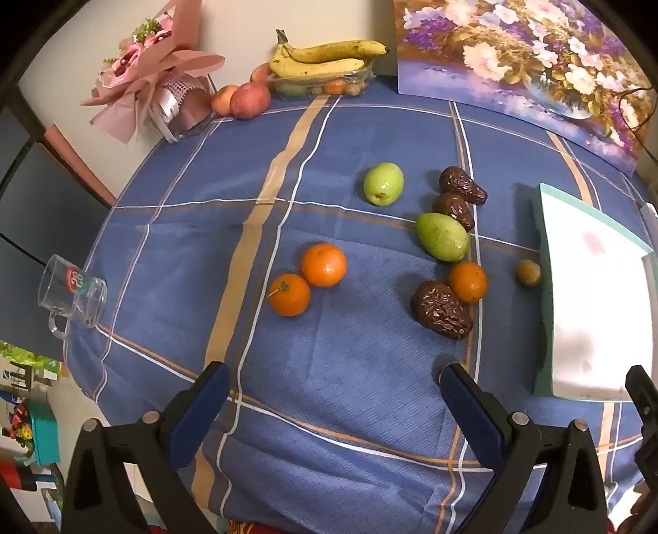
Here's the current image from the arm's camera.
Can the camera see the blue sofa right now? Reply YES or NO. NO
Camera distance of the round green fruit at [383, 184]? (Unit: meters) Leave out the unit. 0.222
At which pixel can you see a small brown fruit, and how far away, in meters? [529, 272], 0.180 m
